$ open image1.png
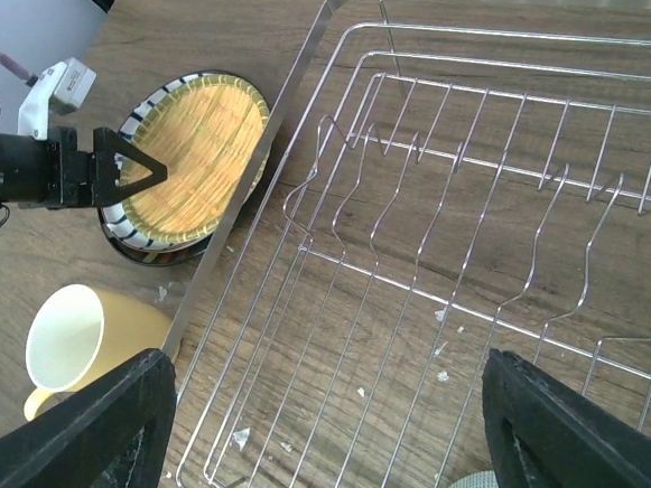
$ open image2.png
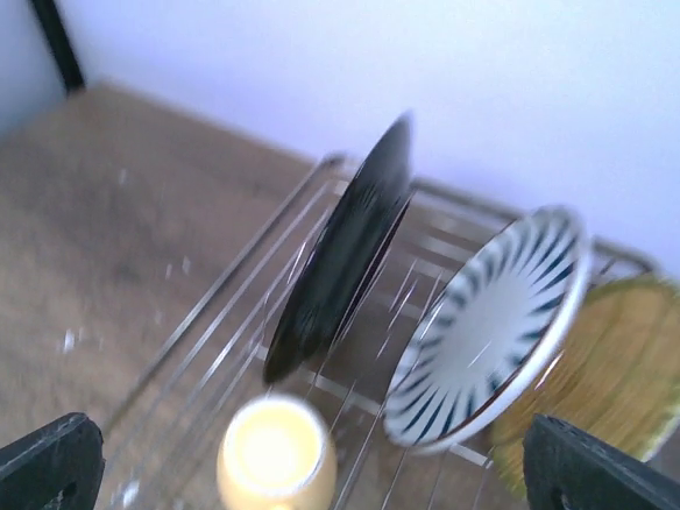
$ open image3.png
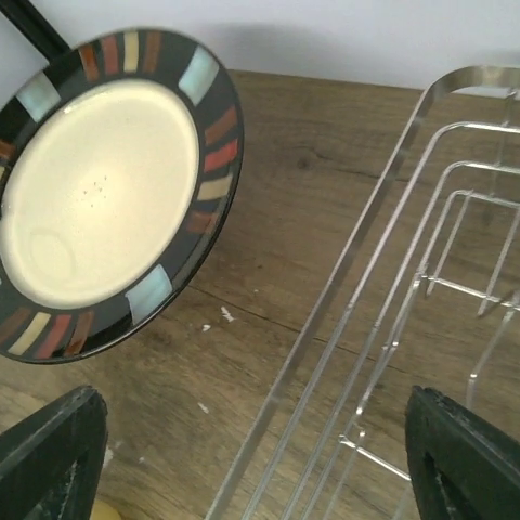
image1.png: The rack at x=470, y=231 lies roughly 27.3 centimeters from the fingertips.
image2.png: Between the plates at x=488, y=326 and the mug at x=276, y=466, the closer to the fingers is the mug.
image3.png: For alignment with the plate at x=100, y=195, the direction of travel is left.
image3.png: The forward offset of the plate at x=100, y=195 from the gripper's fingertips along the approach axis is 18.5 centimeters.
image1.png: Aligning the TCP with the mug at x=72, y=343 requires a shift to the left.
